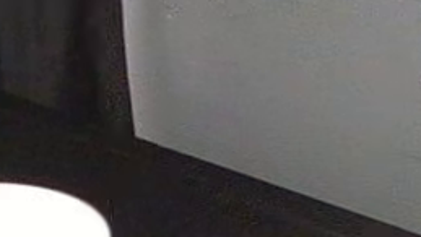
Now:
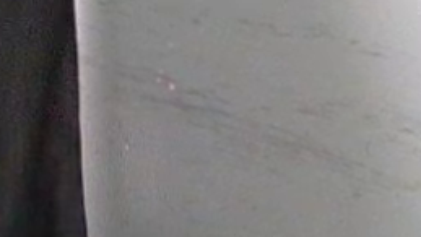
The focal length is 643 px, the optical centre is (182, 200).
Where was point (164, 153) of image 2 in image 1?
[209, 13]
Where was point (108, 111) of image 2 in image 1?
out of view
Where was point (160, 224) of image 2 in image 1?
[205, 94]
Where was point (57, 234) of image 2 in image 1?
[99, 107]
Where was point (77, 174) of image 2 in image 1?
[118, 41]
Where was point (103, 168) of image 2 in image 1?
[143, 43]
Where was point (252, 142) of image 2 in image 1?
out of view
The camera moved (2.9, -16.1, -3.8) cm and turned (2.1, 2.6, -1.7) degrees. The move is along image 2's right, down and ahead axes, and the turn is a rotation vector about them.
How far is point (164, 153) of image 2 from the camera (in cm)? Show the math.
Same point in image 1: (209, 13)
Lens distortion: small
Corrected for the turn = (209, 13) rotated by (-2.1, -2.6, 1.7) degrees = (185, 39)
Disparity in y = 39 - 153 = -114 px
Pixels from centre = 39 - 200 = -161 px
Depth = (focal length · move down - pixels from centre · move ahead) / disparity = (643 · (-16.1) - (-161) · (-3.8)) / (-114) = (-10352.3 - 611.8) / (-114) = -10964.1 / (-114) = 96.2 cm
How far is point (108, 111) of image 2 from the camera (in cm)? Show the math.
Same point in image 1: out of view, so can't triangulate
Estimated depth ≈ 101.7 cm
